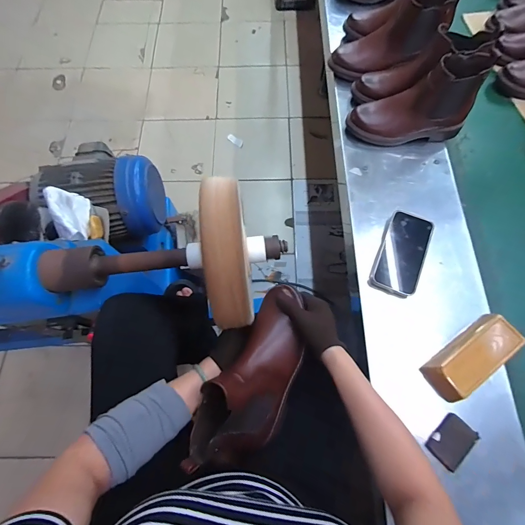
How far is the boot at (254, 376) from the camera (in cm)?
49.7
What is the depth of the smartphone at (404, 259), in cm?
58.8
